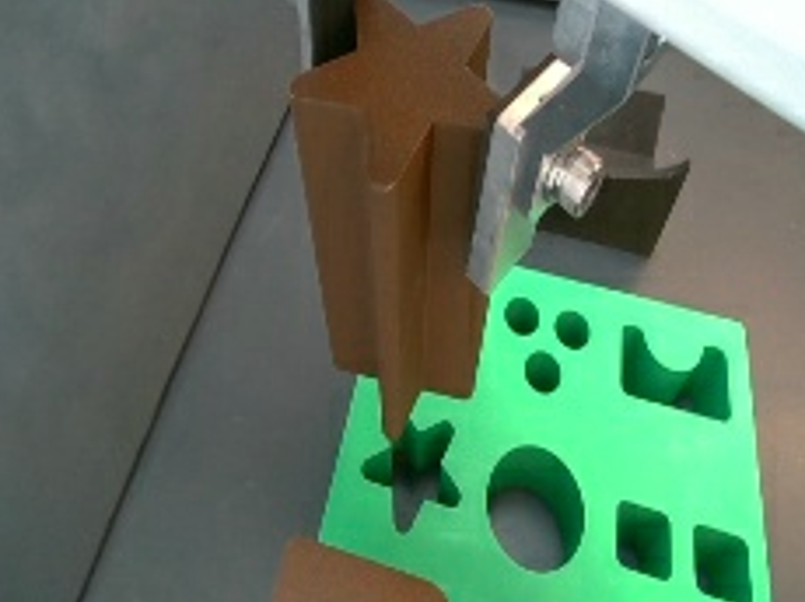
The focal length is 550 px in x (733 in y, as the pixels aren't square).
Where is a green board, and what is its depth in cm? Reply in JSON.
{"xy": [628, 421], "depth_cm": 31.6}
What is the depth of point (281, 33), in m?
0.519
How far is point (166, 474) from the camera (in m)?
0.368
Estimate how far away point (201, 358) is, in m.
0.406
